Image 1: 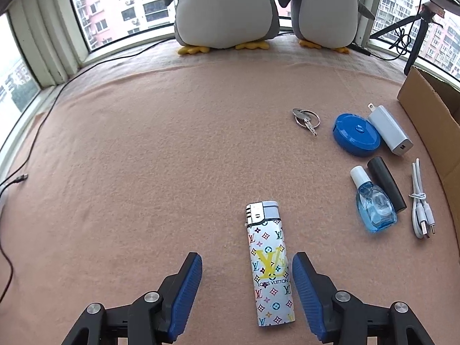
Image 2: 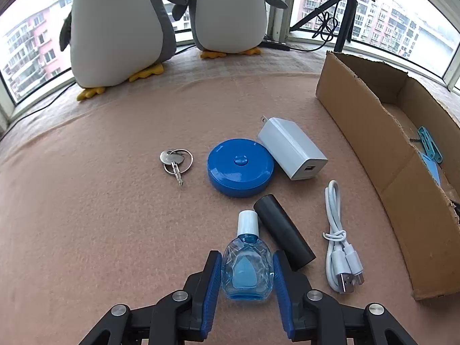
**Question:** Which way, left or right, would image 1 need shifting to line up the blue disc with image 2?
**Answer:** Left

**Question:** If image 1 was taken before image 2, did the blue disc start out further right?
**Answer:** Yes

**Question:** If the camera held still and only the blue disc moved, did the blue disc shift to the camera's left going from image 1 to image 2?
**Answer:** Yes

